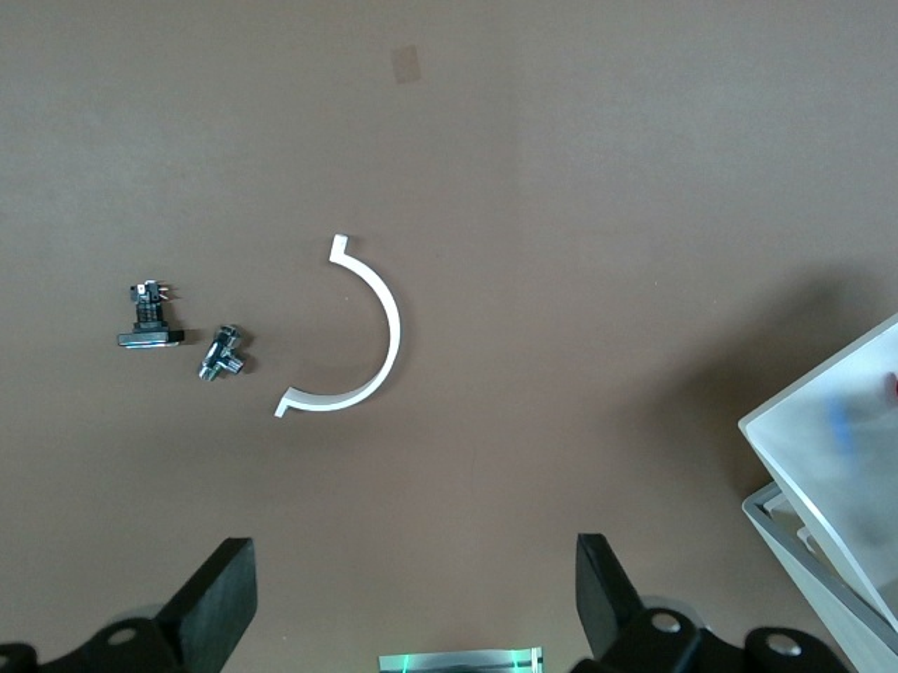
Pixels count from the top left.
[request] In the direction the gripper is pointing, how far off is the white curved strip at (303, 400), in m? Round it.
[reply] Roughly 0.39 m ahead of the tips.
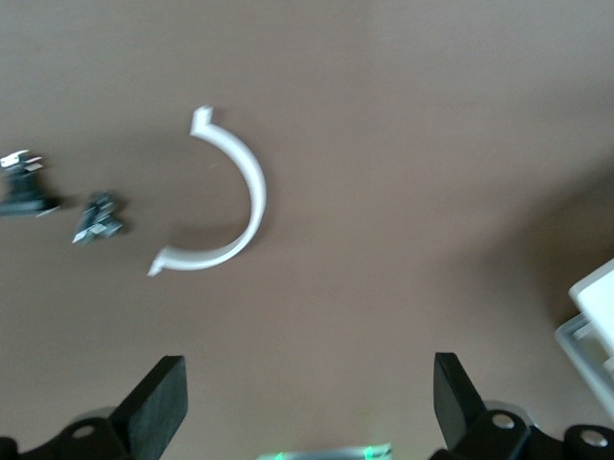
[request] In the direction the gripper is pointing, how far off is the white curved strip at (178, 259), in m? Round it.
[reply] Roughly 0.31 m ahead of the tips.
